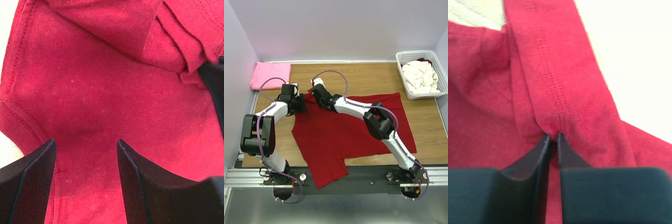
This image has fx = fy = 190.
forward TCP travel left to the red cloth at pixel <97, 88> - 4 centimeters
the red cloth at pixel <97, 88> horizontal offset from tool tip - Right 1 centimeter
